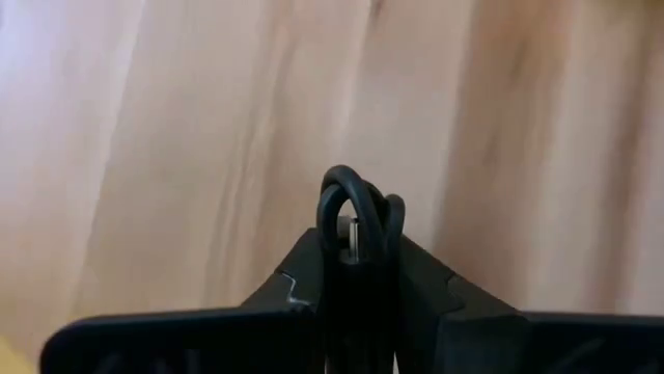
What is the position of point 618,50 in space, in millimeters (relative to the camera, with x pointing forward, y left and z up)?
(150, -129, 63)

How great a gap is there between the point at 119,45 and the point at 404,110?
0.12 meters

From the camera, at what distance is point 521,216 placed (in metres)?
0.14

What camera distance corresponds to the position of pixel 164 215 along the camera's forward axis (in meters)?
0.13

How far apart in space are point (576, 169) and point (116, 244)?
193 millimetres

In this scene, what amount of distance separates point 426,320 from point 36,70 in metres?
0.17

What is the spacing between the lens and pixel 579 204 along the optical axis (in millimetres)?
144

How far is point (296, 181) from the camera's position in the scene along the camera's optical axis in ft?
0.45

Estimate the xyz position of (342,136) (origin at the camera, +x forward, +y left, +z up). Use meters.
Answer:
(0.139, -0.004, 0.022)

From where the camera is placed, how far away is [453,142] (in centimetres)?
14.2

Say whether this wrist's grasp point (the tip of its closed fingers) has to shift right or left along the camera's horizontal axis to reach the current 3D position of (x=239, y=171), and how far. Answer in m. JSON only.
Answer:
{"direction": "left", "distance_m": 0.048}

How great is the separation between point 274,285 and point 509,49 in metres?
0.14

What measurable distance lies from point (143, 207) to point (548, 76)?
0.18 m

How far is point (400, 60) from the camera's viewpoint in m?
0.14

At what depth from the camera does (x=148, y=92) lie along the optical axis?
135 mm

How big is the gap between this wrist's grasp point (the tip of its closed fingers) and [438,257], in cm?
4.5

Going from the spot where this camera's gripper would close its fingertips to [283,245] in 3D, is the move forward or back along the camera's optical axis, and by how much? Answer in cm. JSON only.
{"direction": "forward", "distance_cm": 2.5}

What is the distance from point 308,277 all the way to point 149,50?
0.397 ft

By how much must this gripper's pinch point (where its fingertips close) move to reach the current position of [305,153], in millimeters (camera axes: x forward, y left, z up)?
(28, 22, 34)

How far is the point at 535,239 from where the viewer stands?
0.14 meters

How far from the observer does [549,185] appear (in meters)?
0.14

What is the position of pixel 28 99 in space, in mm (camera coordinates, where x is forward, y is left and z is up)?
(131, 121, 36)
